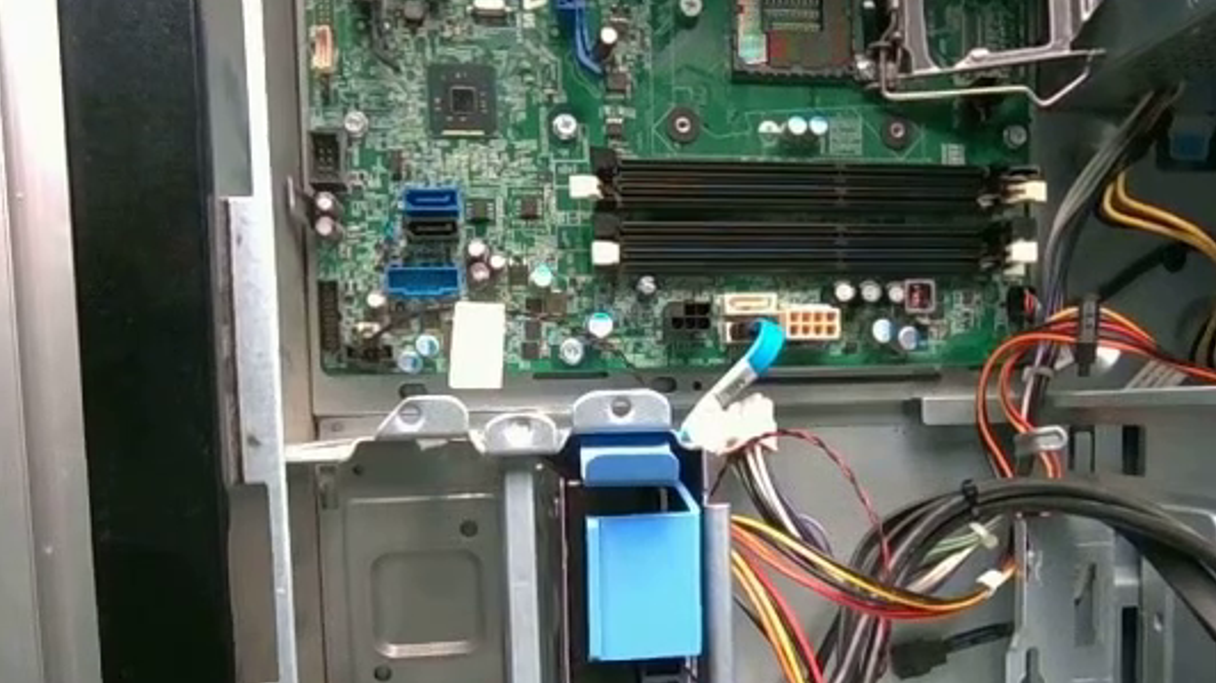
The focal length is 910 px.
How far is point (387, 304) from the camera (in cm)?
28.3
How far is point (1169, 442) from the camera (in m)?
0.261
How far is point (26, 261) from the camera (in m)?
0.290
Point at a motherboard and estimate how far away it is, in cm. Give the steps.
Pixel: (602, 145)
Endpoints: (307, 148), (1025, 148)
Size in pixels = 1025 - 307 = 718 px
Real size: about 24.1 cm
Depth = focal length * real size / size in pixels = 910 * 24.1 / 718 = 30.5 cm
